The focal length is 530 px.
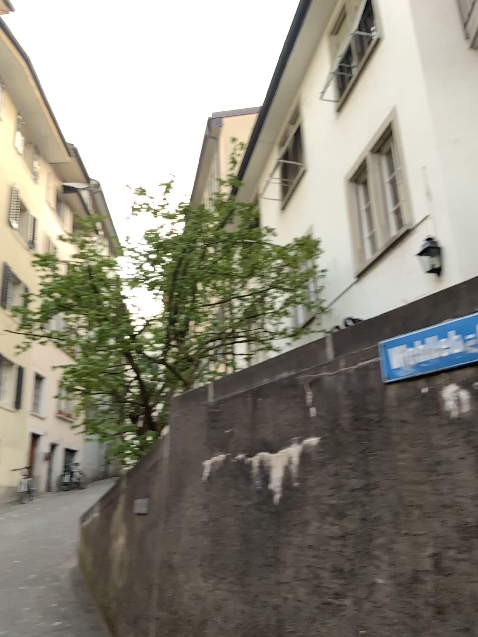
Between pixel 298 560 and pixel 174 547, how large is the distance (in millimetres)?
1351

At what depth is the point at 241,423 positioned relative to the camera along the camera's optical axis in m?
3.48

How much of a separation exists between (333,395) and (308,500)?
0.56 m

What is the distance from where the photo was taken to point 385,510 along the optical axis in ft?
7.89

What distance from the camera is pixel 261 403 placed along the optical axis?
3.35 m

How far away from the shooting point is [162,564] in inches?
154

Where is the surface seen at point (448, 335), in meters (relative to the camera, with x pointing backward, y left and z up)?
(-2.32, -0.90, -0.08)

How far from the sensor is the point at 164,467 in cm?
423

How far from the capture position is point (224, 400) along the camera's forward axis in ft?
12.1

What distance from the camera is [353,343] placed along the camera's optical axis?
2.77 m

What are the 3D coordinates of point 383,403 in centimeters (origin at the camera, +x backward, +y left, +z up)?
(-256, -69, -41)

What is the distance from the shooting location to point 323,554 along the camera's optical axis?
2.63m

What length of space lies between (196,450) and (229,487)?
1.72 feet

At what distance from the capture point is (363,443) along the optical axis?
8.55ft

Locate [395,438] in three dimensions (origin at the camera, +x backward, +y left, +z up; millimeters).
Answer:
(-2455, -715, -557)

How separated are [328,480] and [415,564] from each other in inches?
24.0
